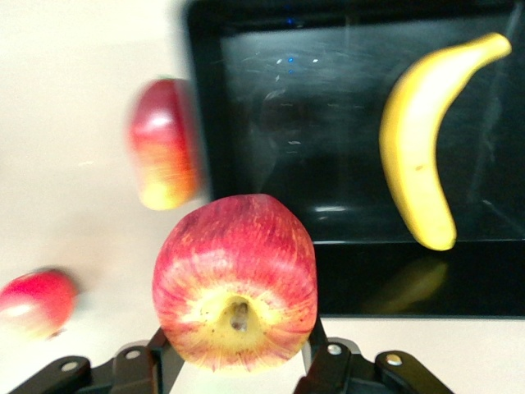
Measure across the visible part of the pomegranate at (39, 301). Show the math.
Actual size ≈ 7.7 cm
Edges: (39, 271), (39, 338)
Size in pixels = 338 - 271 = 67 px
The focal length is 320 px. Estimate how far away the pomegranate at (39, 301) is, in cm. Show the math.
Distance = focal length · actual size / size in pixels = 320 · 7.7 / 67 = 36.8 cm
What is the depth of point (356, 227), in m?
0.340
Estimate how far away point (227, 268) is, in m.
0.111
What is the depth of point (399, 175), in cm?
28.1
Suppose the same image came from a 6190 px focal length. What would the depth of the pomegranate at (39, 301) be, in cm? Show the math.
Distance = focal length · actual size / size in pixels = 6190 · 7.7 / 67 = 711.4 cm
